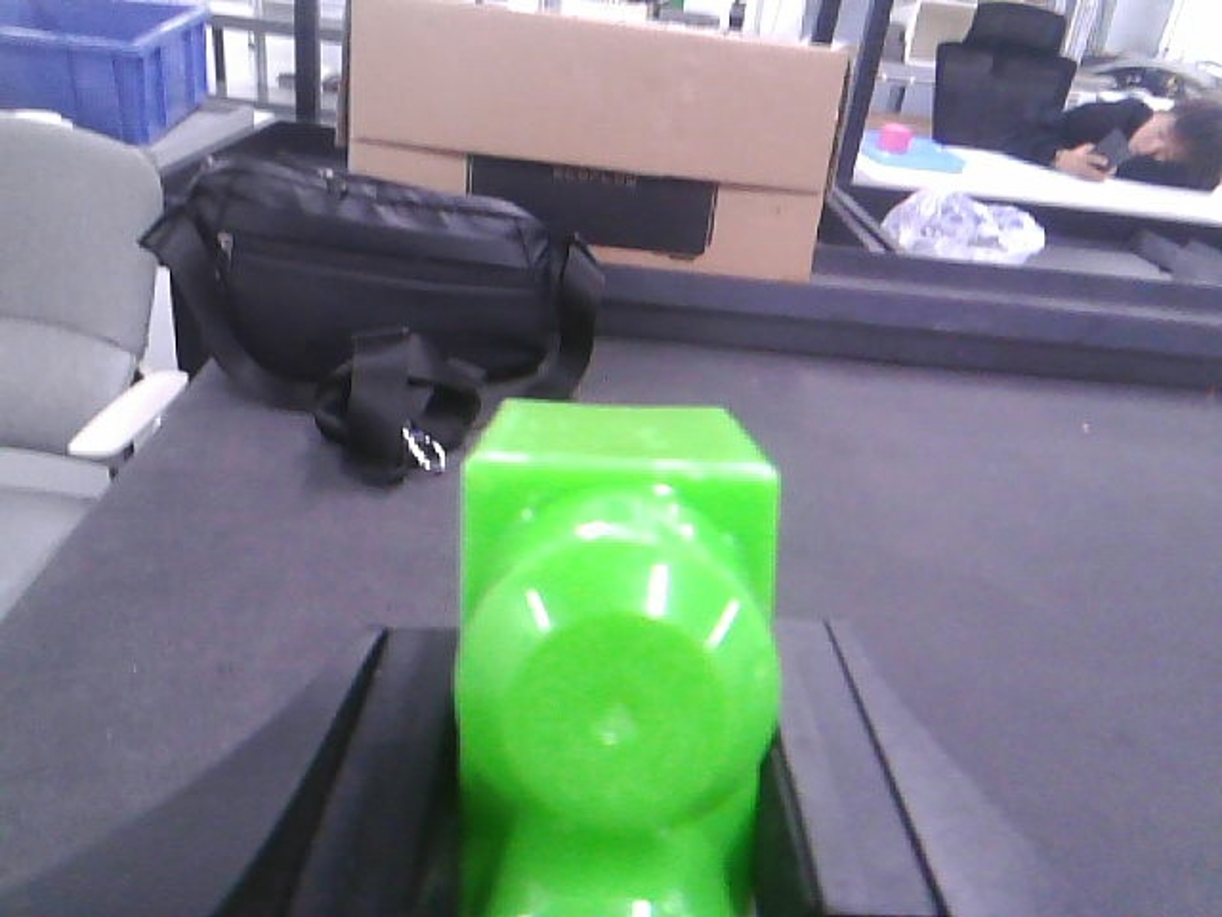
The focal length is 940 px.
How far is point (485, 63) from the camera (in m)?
0.841
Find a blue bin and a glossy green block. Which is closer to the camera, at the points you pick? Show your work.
Blue bin: pixel (96, 65), depth ≈ 131.7 cm
Glossy green block: pixel (615, 554), depth ≈ 7.9 cm
Depths: 7.9 < 131.7
Closer to the camera: glossy green block
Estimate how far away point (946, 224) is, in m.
1.654
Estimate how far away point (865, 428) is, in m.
0.817
